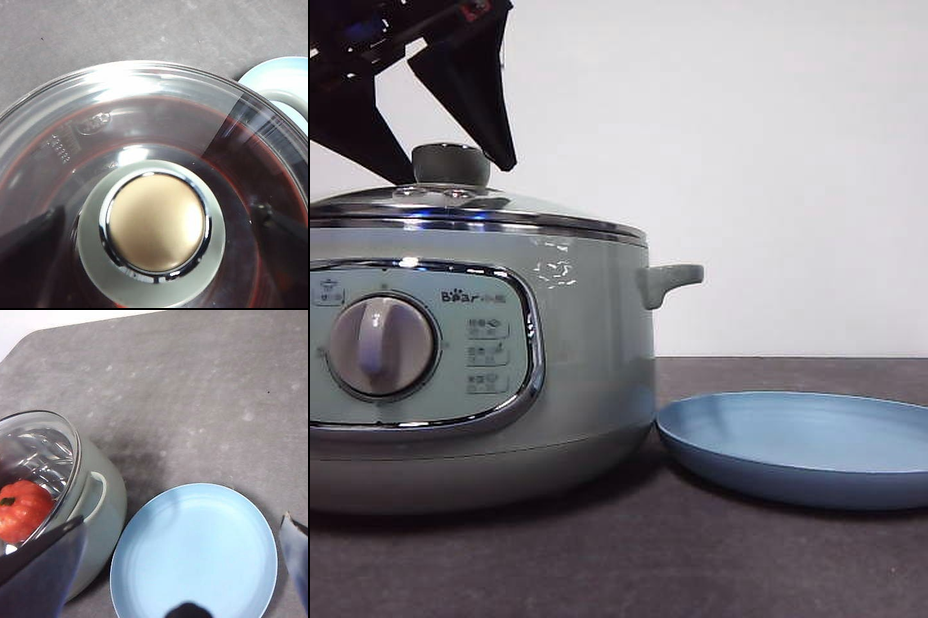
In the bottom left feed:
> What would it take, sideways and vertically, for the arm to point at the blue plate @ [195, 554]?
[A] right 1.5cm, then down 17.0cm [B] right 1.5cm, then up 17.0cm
A
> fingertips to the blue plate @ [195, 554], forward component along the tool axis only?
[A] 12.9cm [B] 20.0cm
B
